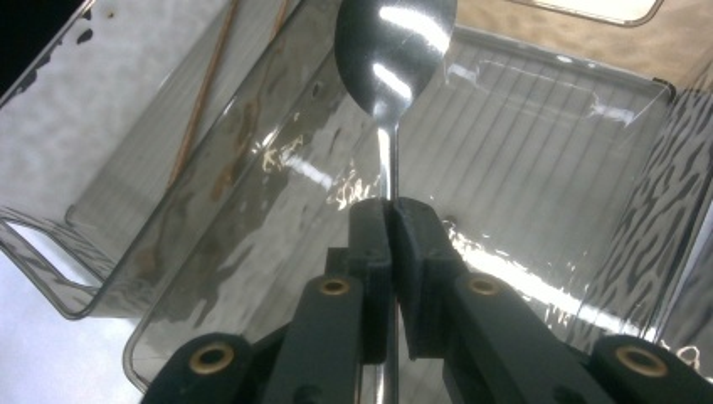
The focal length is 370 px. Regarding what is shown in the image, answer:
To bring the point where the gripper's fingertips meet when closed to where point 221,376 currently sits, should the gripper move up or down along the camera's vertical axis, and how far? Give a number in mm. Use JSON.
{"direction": "down", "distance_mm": 19}

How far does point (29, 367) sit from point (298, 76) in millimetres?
262

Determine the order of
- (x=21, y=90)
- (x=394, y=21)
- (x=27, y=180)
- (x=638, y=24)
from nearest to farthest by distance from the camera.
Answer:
(x=394, y=21) < (x=638, y=24) < (x=21, y=90) < (x=27, y=180)

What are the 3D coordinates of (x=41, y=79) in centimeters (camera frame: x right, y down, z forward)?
(-20.0, -7.8, 23.1)

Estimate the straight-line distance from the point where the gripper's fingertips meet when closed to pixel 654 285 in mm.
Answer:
89

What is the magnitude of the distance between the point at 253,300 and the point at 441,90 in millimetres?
176

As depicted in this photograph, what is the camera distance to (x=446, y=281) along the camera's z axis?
2.88 inches

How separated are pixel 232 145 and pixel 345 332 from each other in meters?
0.150

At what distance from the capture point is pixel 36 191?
25.3 cm

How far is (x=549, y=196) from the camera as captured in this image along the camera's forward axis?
198 millimetres

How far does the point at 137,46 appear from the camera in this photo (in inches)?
10.60

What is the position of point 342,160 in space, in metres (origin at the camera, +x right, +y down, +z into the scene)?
(-0.009, -0.026, 0.233)

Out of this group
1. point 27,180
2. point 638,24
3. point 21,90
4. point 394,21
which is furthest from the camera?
point 27,180

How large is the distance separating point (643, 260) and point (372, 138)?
15.3 cm

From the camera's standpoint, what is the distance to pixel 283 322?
0.690ft

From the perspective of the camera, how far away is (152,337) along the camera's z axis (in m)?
0.152

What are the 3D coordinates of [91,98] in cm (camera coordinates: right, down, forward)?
(-18.8, -7.4, 25.9)

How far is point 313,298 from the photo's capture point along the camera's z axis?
0.065 metres

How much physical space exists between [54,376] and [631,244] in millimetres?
337

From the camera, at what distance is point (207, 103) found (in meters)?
0.280

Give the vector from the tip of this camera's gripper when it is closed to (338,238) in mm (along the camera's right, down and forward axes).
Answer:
(-19, 15, 106)

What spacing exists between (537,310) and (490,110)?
11.8 cm

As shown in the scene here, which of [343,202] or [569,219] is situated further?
[343,202]

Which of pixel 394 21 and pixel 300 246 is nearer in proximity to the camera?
pixel 394 21

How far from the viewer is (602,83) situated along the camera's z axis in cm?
21.2

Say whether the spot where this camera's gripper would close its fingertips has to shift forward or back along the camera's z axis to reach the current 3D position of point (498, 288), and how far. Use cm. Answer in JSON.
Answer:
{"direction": "back", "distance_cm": 4.4}
